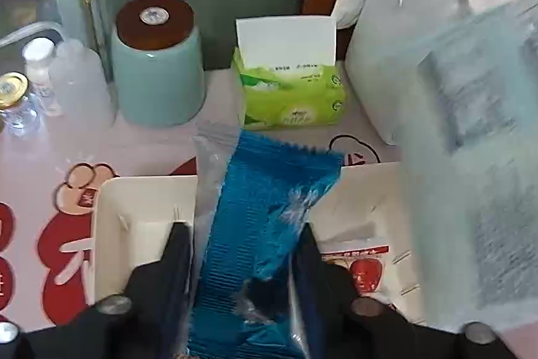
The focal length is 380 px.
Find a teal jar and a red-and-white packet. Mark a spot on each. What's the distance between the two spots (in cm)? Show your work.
Teal jar: at (157, 72), depth ≈ 39.7 cm
Red-and-white packet: at (362, 265), depth ≈ 34.1 cm
Difference across the image ≈ 28.2 cm
Depth difference = 39.7 − 34.1 = 5.6 cm
Straight-line distance = √(difference across the image² + depth difference²) = √(28.2² + 5.6²) = 28.8 cm
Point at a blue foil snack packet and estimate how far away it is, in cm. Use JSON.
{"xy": [263, 227], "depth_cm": 10.8}
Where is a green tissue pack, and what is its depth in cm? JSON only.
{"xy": [287, 91], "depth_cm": 44.4}
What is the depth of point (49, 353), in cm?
6.4
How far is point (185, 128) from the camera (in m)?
0.477
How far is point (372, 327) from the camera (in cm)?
6.8
